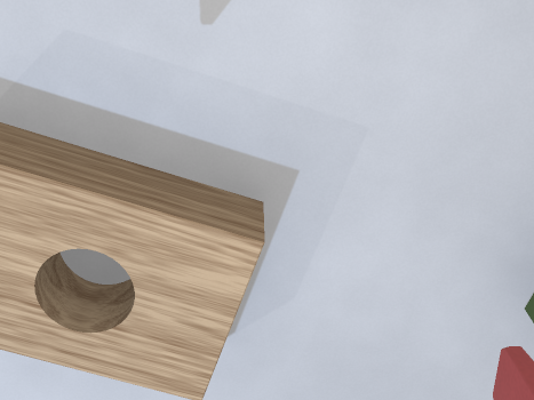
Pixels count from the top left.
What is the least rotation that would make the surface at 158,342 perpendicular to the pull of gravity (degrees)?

0

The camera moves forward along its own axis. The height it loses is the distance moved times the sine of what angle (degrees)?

64

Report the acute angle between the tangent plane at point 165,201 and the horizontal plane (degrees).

90

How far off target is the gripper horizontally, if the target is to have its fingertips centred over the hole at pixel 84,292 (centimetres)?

6.1

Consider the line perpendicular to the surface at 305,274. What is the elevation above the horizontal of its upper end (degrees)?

90

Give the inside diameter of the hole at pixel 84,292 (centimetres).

3.3

